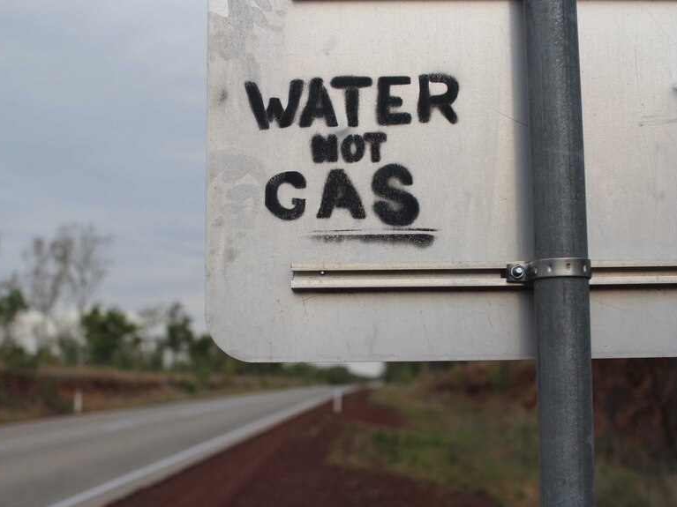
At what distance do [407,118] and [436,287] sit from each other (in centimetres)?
38

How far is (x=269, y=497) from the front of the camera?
10.7 metres

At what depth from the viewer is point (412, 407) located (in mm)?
35326

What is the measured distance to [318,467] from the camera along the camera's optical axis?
44.9ft

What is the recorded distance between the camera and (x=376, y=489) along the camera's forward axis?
1105 centimetres

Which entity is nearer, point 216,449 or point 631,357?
point 631,357

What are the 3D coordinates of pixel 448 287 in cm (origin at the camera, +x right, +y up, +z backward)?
(23, -7, -161)

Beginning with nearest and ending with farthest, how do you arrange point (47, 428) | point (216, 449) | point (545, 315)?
point (545, 315) < point (216, 449) < point (47, 428)

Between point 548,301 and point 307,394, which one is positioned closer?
point 548,301

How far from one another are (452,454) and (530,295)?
533 inches

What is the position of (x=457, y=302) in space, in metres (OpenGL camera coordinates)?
(0.25, -0.11, -1.63)

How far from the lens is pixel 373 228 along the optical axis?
1.62 metres

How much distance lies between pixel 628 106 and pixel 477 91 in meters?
0.33

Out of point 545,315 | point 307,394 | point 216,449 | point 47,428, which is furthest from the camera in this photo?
point 307,394

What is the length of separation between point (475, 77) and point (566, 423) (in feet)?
2.51

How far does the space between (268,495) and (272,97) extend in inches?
396

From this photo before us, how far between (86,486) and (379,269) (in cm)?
1175

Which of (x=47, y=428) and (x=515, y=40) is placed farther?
(x=47, y=428)

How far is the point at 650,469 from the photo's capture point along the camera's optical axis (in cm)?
1184

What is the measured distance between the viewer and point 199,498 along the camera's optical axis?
10735mm

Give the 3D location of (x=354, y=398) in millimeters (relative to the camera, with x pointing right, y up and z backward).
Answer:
(1104, -10076, -53080)

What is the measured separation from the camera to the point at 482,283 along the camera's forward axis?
5.30ft

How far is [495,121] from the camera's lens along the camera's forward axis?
5.50 feet
